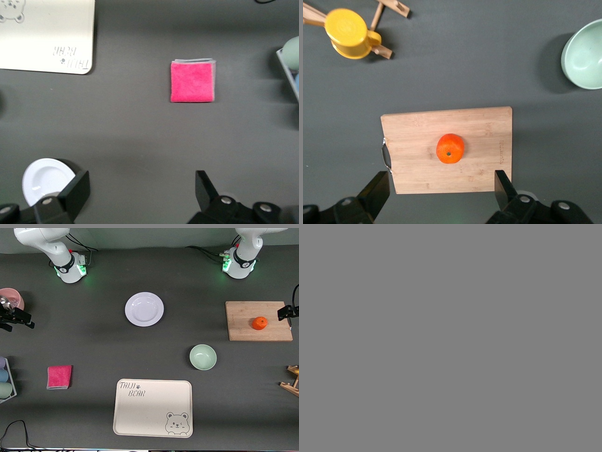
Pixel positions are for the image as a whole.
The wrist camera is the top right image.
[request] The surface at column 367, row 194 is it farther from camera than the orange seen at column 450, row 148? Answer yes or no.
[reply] no
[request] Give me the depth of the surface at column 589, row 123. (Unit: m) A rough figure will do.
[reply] Somewhere near 0.45 m.
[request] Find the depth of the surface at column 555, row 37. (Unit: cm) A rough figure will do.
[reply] Looks like 41 cm.
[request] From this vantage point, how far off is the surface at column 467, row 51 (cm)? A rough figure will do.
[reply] Somewhere near 42 cm.
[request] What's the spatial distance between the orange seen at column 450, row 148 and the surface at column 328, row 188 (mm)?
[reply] About 423 mm apart.
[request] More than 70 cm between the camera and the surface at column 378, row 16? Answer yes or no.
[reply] no
